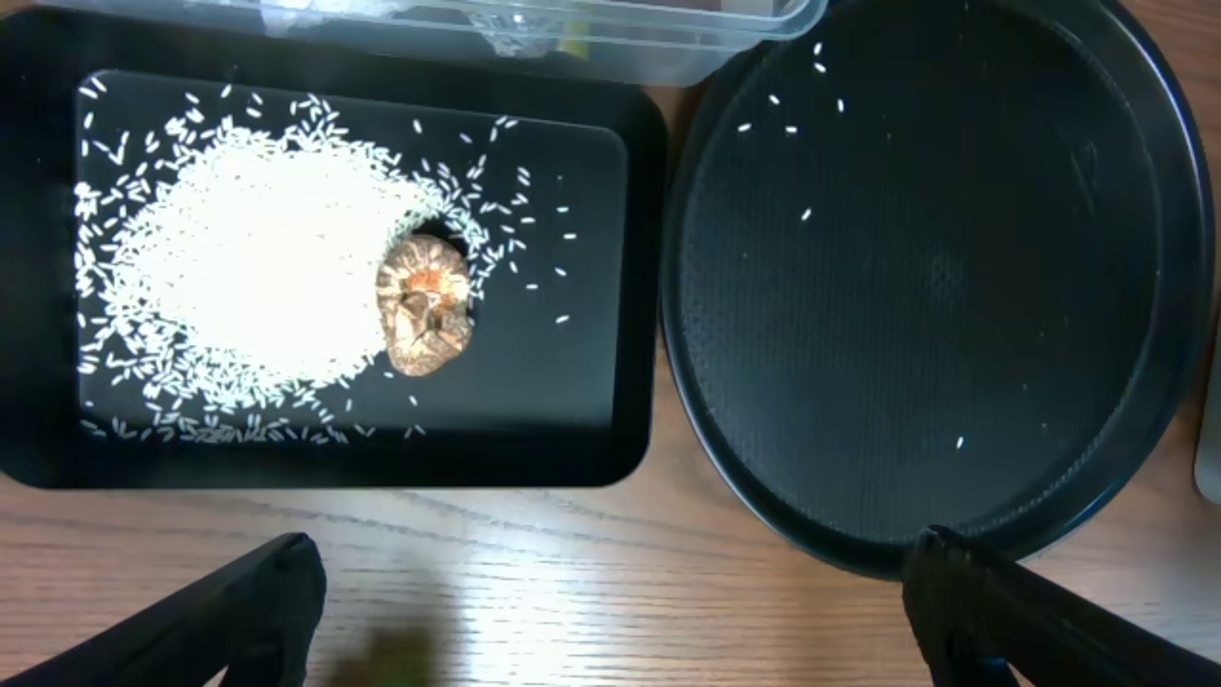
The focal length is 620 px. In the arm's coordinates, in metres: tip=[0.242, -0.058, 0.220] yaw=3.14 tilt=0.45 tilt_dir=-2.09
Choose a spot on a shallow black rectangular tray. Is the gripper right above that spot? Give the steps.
Shallow black rectangular tray: at (537, 407)
Spot straight below the gripper: (510, 378)
Error right in the image ≈ 0.013 m
Error up in the image ≈ -0.016 m
Image right, in the arm's axes = (cos(yaw), sin(yaw)) = (cos(3.14), sin(3.14)) = (-1.000, 0.002)
Image up, in the arm's axes = (-sin(yaw), cos(yaw)) = (-0.002, -1.000)
Move = error right × image right + error up × image up = 0.013 × (-1.000, 0.002) + (-0.016) × (-0.002, -1.000) = (-0.013, 0.016) m
Target = tip + move = (0.242, -0.058) + (-0.013, 0.016) = (0.229, -0.042) m
Distance to move = √((-0.013)² + 0.016²) = 0.021 m
Lined up (within 0.02 m)? 0.021 ≥ 0.02, so no
